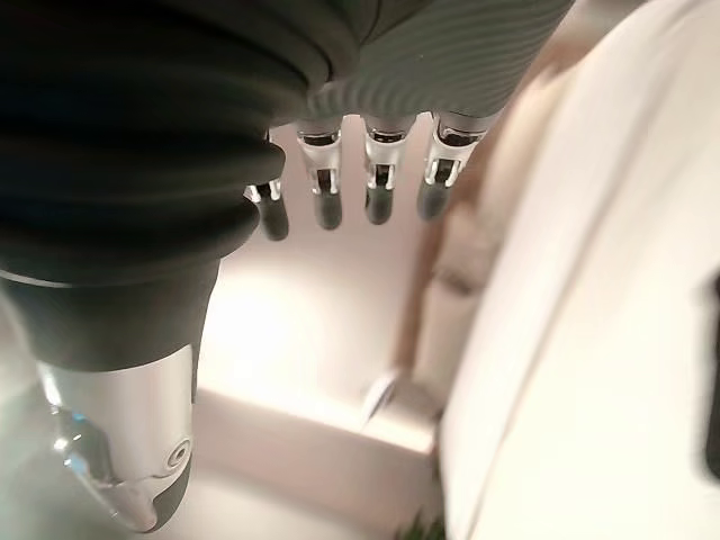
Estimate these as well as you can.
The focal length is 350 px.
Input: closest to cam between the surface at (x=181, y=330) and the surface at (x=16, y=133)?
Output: surface at (x=16, y=133)
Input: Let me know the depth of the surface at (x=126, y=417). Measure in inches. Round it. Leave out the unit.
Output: 3
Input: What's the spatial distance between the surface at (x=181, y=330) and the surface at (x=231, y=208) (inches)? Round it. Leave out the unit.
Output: 1
